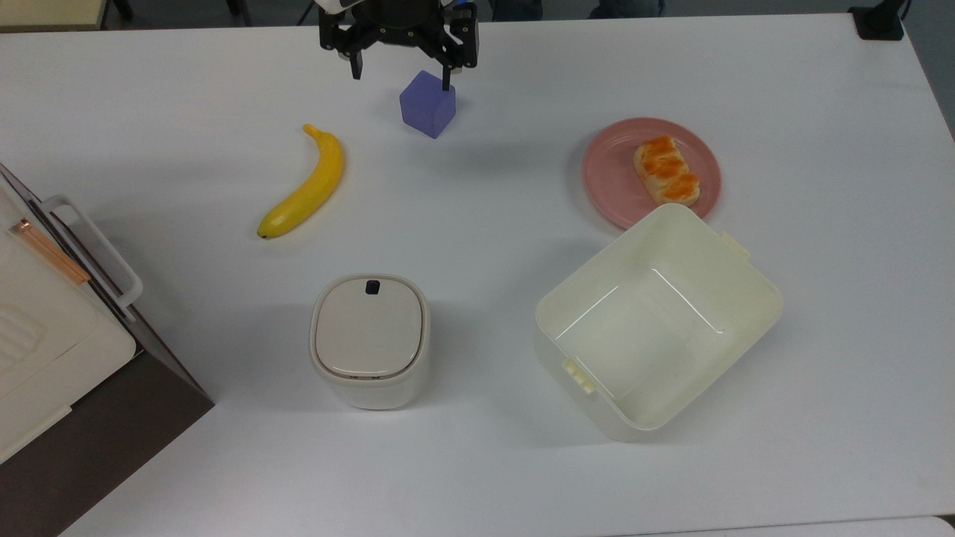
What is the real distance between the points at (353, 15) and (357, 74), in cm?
8.4
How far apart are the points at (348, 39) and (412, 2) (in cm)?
12.1
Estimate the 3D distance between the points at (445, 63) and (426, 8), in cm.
8.6
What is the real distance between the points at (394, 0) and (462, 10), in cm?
8.4
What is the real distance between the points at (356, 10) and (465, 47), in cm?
10.4
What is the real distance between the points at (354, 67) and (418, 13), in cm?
13.0
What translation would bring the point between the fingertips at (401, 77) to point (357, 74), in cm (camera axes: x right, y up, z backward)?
-4.4, -0.1, 1.4
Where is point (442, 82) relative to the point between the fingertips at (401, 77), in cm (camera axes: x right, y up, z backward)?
4.4, -1.0, 1.7
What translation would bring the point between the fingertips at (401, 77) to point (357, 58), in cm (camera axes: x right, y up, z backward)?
-4.2, 1.2, 2.4
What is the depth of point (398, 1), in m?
0.55
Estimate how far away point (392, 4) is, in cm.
54.9
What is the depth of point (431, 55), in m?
0.63
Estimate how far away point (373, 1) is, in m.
0.55
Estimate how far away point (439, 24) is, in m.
0.60
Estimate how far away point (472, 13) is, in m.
0.61
